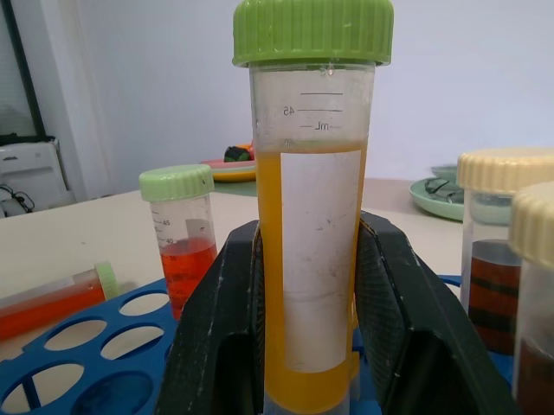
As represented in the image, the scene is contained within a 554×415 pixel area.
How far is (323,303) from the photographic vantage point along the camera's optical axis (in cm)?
8.4

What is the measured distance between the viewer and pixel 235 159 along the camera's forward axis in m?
0.741

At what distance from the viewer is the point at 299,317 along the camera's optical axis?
85 mm

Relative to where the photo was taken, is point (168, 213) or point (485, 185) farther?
point (168, 213)

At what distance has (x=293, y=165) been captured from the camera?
7.5cm

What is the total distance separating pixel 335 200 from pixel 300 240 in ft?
0.040

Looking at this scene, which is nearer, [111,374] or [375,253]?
[375,253]

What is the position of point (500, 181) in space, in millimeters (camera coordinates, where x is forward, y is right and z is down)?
(117, 79, -9)

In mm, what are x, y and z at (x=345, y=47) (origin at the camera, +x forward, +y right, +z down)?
(66, 14, -31)

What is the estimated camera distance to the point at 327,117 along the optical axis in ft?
0.237

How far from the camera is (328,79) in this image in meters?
0.070

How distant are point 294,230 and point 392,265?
2.2cm

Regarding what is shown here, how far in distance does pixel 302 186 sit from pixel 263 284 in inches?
1.08

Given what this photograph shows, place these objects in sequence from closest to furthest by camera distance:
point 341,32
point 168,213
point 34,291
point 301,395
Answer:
point 341,32
point 301,395
point 168,213
point 34,291

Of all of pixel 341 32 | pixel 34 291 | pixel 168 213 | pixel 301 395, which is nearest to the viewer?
pixel 341 32

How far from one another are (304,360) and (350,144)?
0.056 m

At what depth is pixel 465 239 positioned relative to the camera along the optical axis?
136 millimetres

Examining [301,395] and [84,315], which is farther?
[84,315]

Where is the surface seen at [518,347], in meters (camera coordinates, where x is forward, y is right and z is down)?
(0.086, 0.063, 0.036)

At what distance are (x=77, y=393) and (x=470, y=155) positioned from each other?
16.8 cm

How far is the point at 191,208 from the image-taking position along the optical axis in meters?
0.160

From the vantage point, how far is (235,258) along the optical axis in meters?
0.076

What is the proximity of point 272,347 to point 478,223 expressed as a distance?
0.092 m
